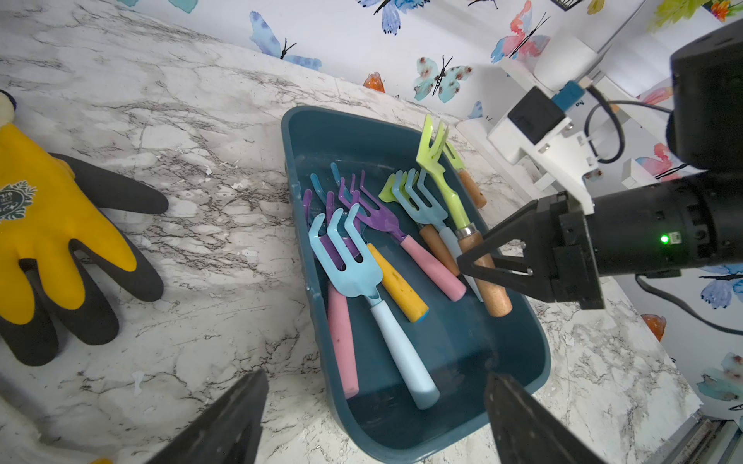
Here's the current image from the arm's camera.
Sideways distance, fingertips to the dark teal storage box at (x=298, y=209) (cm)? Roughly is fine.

7 cm to the left, more or less.

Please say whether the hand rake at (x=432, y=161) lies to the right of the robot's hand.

yes

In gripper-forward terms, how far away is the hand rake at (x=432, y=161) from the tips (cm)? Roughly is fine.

18 cm more.

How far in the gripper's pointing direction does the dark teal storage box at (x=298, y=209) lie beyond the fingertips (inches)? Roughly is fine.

Estimated 6 in.

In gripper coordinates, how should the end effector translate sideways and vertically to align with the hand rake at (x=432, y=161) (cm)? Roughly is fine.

It's 5 cm to the right and 4 cm up.

